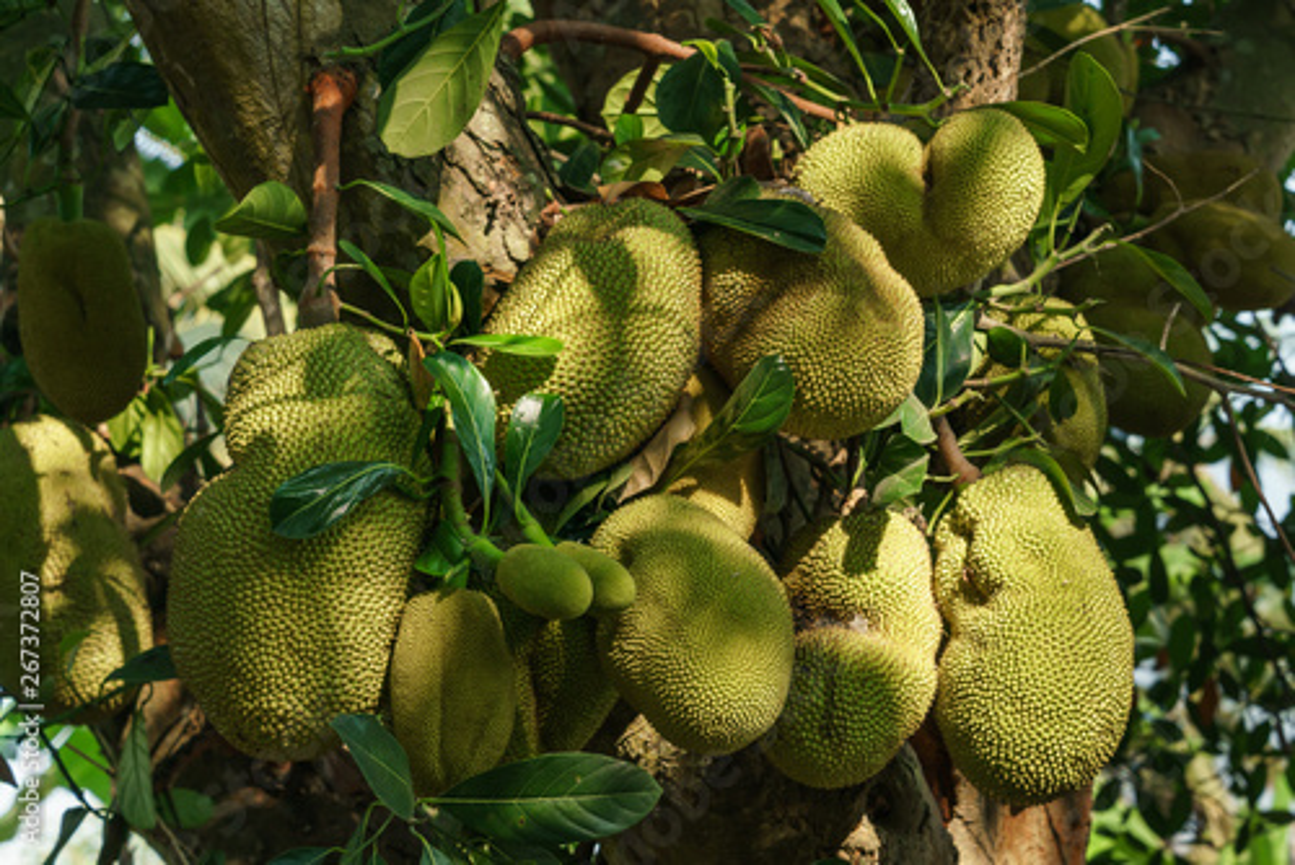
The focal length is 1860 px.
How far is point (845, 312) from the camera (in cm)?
154.9
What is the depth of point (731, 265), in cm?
159.5
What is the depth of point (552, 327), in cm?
150.7
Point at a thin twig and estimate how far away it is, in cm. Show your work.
Position in the image: (325, 192)
Opposite edges: (317, 325), (332, 68)
Size in pixels = sqrt((332 - 317)**2 + (325 - 68)**2) = 257 px
True size ~ 21.8 cm
Distance from the camera = focal length * true size / size in pixels = 1860 * 21.8 / 257 = 157.8 cm
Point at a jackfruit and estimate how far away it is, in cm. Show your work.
Position in the image: (288, 589)
Opposite edges: (257, 754), (335, 325)
Size in pixels = sqrt((335 - 257)**2 + (754 - 325)**2) = 436 px
True size ~ 33.5 cm
Distance from the camera = focal length * true size / size in pixels = 1860 * 33.5 / 436 = 142.9 cm
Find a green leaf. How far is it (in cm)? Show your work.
Position in the image: (552, 798)
Opposite edges: (439, 806), (659, 793)
Size in pixels = sqrt((659 - 439)**2 + (806 - 793)**2) = 220 px
True size ~ 16.6 cm
Distance from the camera = focal length * true size / size in pixels = 1860 * 16.6 / 220 = 140.3 cm
